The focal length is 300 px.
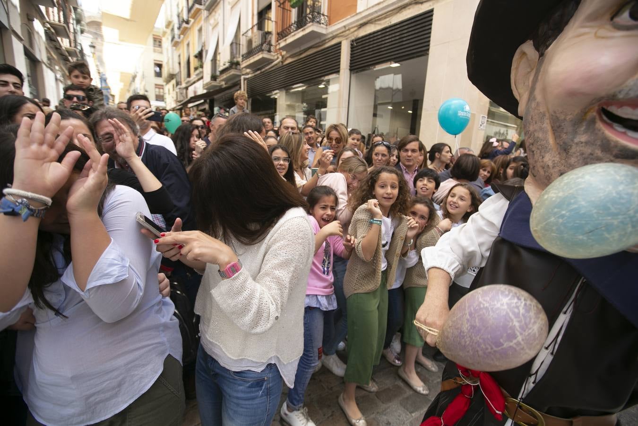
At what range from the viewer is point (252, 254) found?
1224mm

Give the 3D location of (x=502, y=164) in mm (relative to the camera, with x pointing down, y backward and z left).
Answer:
(-666, -4098, -2501)

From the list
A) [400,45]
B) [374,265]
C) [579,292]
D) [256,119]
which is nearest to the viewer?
[579,292]

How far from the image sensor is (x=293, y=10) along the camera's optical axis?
1130cm

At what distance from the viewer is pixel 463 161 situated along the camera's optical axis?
329 cm

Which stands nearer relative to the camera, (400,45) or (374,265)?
(374,265)

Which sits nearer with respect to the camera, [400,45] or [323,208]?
[323,208]

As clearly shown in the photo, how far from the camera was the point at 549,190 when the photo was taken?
1.97ft

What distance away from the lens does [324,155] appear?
3.06m

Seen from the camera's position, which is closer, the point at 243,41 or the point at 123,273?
the point at 123,273

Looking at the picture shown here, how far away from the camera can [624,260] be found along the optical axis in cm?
72

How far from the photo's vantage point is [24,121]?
821 millimetres

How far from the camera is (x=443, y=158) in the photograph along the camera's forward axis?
4.34 metres

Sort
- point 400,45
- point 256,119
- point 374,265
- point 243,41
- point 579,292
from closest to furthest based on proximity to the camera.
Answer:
point 579,292 < point 374,265 < point 256,119 < point 400,45 < point 243,41

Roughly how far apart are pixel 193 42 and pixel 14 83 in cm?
2555

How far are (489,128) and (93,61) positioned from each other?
35298mm

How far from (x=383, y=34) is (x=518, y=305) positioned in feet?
27.8

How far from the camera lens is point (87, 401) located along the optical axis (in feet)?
3.33

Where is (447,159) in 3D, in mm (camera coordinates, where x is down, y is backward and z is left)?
(-779, -4367, -1863)

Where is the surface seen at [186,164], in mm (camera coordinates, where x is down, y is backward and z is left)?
(-588, -3652, 1604)

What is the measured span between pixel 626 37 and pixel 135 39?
1230 centimetres

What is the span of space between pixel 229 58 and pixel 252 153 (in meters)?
18.1

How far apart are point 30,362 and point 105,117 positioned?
1.68 metres
